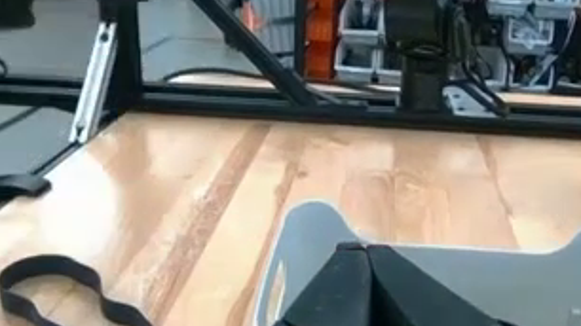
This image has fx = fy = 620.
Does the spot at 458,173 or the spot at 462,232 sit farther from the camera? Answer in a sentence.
The spot at 458,173 sits farther back.
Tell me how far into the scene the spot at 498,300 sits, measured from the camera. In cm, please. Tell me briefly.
Around 33.5 cm.
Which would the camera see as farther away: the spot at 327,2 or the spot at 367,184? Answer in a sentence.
The farther one is the spot at 327,2.
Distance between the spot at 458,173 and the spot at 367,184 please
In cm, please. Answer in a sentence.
That's roughly 8.8 cm.
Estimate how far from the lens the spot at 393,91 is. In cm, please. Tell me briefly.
Depth: 71.7 cm.
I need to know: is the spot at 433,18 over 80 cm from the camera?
No
